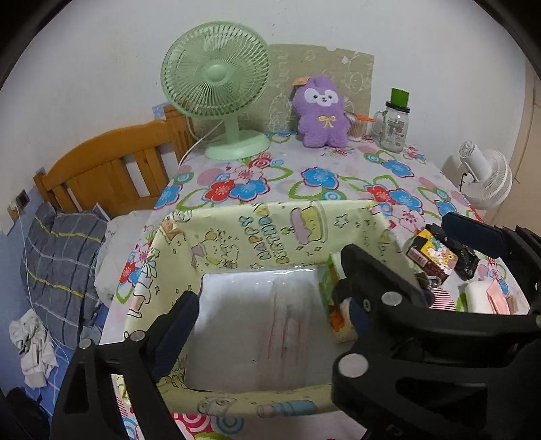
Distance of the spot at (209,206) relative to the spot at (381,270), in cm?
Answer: 31.5 centimetres
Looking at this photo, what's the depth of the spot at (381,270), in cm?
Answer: 7.2 centimetres
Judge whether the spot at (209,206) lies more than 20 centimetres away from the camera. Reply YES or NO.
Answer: YES
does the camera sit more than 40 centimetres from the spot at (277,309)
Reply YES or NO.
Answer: NO
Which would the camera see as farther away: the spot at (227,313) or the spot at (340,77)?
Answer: The spot at (340,77)
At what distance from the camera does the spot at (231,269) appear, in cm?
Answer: 22.1 centimetres
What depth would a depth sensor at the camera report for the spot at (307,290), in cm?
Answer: 21.2 centimetres
